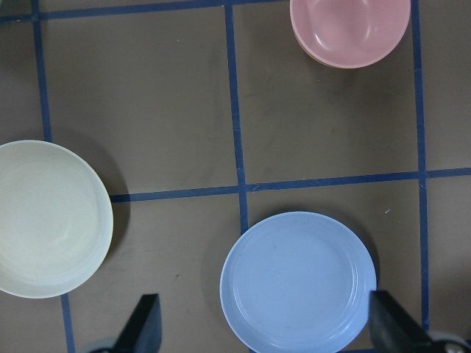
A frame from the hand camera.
- If the camera had to face away from the pale pink plate at (344, 33), which way would it rotate, right or left?
- Left
- To fix the centring error on the pale pink plate at (344, 33), should the camera be rotated right or left?
- Right
